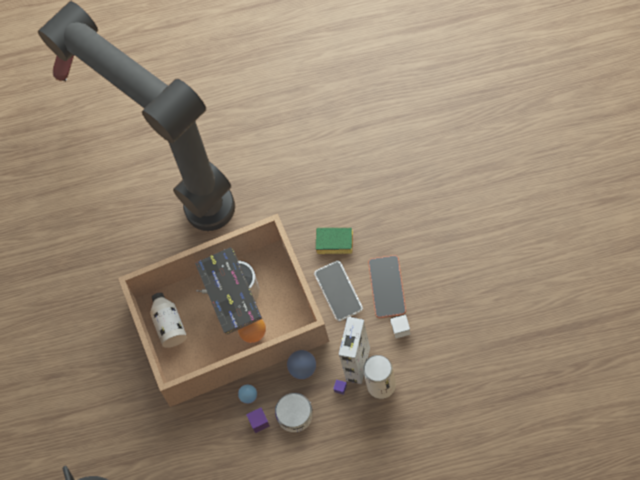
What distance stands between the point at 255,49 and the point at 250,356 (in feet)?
2.845

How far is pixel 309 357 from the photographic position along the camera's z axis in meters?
3.764

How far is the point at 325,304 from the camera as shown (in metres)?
3.874

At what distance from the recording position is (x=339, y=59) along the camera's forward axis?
4132 millimetres

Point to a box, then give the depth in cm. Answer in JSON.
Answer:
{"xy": [228, 291], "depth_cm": 377.4}

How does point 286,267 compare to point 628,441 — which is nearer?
point 628,441

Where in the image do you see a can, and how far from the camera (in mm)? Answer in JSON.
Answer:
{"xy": [294, 412], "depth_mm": 3739}

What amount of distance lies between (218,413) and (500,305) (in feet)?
2.299

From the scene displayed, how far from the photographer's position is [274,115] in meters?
4.088

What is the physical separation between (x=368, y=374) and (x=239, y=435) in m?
0.344

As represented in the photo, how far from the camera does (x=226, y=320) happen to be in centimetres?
376.3

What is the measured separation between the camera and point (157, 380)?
371.4cm

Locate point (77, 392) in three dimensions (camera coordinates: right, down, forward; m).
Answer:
(-0.568, 0.357, 3.851)

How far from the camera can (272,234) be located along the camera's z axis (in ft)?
12.813

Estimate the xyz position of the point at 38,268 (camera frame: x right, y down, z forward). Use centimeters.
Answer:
(-68.3, 6.9, 398.9)

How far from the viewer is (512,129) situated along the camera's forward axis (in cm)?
400.4

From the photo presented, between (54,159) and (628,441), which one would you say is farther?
(54,159)

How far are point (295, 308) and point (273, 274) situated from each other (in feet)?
0.340
